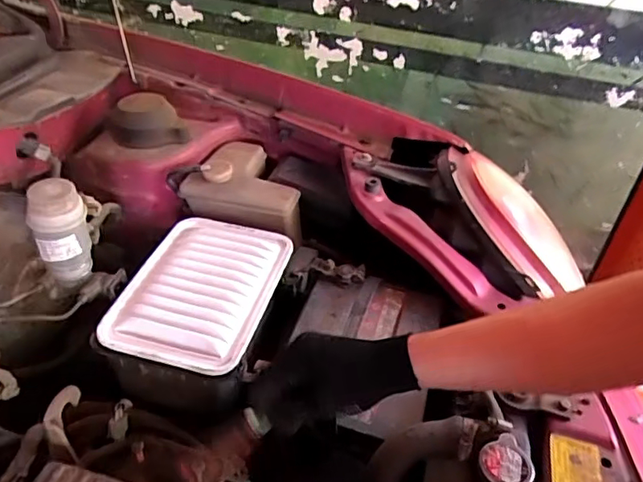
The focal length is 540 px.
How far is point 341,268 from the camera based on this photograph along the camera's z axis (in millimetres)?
670

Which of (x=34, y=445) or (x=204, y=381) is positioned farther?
(x=204, y=381)

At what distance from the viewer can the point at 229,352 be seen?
558 millimetres

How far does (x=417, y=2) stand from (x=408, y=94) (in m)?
0.31

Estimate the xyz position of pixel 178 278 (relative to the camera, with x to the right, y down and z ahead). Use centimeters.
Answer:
(-16.2, 4.2, 61.2)

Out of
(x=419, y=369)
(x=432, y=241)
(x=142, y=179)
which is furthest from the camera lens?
(x=142, y=179)

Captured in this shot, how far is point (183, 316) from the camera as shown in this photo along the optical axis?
577mm

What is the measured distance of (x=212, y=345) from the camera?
1.835 feet

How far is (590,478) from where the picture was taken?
1.546ft

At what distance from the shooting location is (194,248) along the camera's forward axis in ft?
2.12

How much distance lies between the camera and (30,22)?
0.81m

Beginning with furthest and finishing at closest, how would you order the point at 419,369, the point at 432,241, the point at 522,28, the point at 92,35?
1. the point at 522,28
2. the point at 92,35
3. the point at 432,241
4. the point at 419,369

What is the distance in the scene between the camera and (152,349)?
0.56 m

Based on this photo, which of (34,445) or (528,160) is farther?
(528,160)

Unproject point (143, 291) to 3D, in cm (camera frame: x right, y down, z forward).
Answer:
(-19.8, 5.6, 60.0)

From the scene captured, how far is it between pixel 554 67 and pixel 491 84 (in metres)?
0.17

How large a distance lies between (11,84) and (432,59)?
3.602ft

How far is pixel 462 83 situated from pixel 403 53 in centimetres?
19.5

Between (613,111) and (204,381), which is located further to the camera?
(613,111)

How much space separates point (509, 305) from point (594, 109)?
45.26 inches

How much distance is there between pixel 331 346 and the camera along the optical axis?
485 millimetres

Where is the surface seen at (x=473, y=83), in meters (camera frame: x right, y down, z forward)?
(0.431, -0.444, 1.526)
